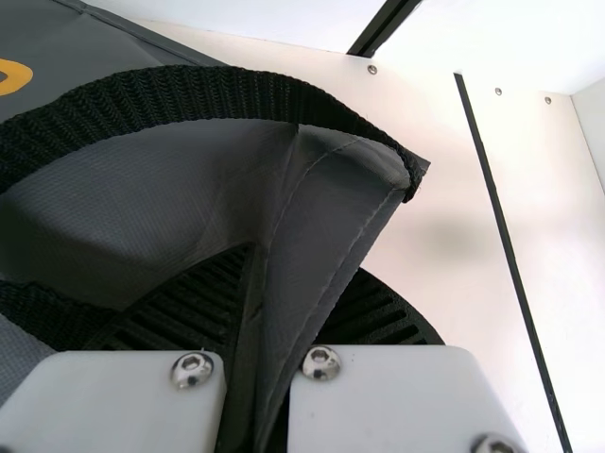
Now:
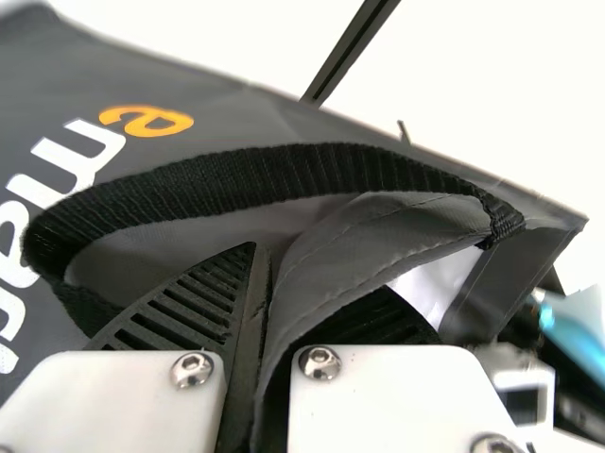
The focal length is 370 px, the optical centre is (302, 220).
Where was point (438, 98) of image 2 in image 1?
[503, 52]
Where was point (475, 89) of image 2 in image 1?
[548, 43]
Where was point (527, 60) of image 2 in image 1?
out of view
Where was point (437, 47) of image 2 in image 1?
out of view
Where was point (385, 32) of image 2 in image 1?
out of view
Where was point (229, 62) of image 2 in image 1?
out of view
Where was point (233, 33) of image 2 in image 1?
out of view
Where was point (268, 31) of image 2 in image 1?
out of view
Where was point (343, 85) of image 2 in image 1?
[403, 28]
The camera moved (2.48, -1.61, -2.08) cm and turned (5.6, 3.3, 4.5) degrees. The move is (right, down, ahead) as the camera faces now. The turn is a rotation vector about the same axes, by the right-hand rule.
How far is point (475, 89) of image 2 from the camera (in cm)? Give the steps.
Same point in image 1: (548, 43)
Lens distortion: small
Corrected for the turn = (548, 43) rotated by (-5.6, -3.3, -4.5) degrees = (497, 74)
Shift in x = 497 - 475 = 22 px
Pixels from centre = 497 - 302 = 195 px
Depth = (focal length * move right - pixels from centre * move ahead) / shift = (370 * 2.48 - 195 * (-2.08)) / 22 = (917.6 - (-405.6)) / 22 = 1323.2 / 22 = 60.1 cm
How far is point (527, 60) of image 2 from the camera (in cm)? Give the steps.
Same point in image 1: out of view, so can't triangulate
Estimated depth ≈ 55.5 cm
